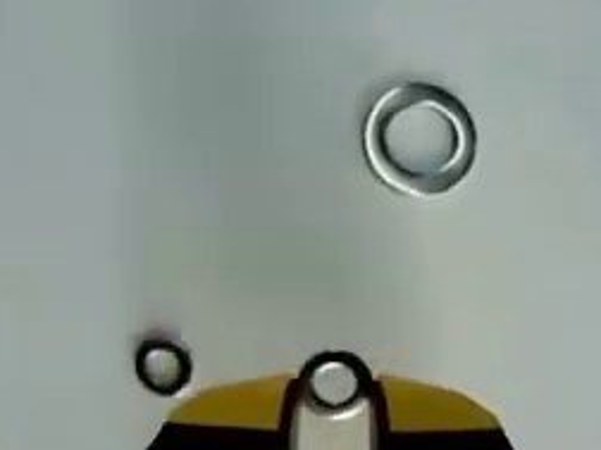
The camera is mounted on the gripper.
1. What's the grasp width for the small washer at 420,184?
3.4cm
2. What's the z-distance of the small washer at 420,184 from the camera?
14.3cm
